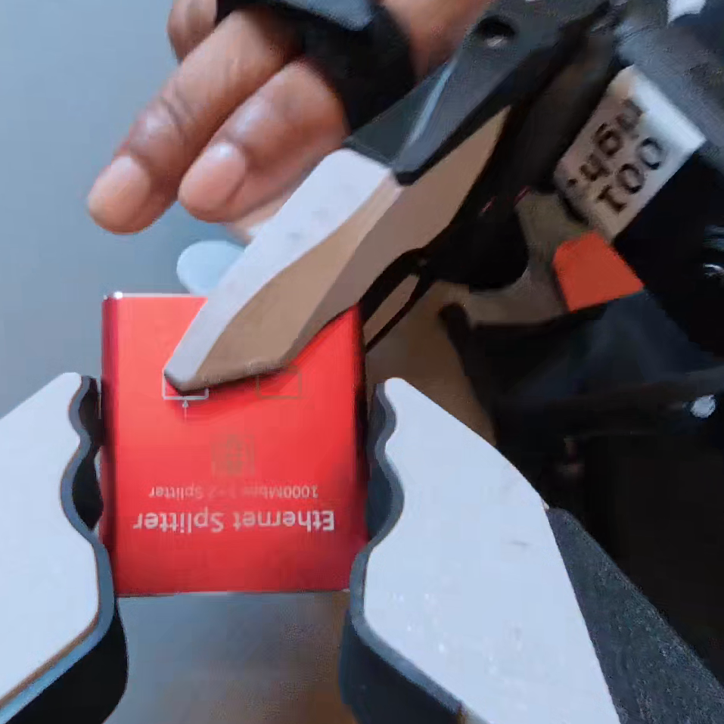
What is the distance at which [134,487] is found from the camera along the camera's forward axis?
112 millimetres

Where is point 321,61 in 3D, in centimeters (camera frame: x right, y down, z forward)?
(-1.1, -6.3, 13.9)

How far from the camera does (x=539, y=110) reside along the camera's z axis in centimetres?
16.6

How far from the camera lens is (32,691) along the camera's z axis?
5.6 centimetres

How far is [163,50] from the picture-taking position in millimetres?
283

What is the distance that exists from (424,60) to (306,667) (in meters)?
0.181

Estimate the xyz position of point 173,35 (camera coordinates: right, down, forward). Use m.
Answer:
(-0.053, -0.087, 0.167)

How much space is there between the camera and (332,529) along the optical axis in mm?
121

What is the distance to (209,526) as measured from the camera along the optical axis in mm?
114

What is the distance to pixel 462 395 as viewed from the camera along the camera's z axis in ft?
1.047

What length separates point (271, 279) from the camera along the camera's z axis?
11.4 centimetres

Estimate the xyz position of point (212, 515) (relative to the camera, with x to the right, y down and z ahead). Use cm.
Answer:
(-3.1, 3.1, 11.5)

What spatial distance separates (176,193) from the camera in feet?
0.449
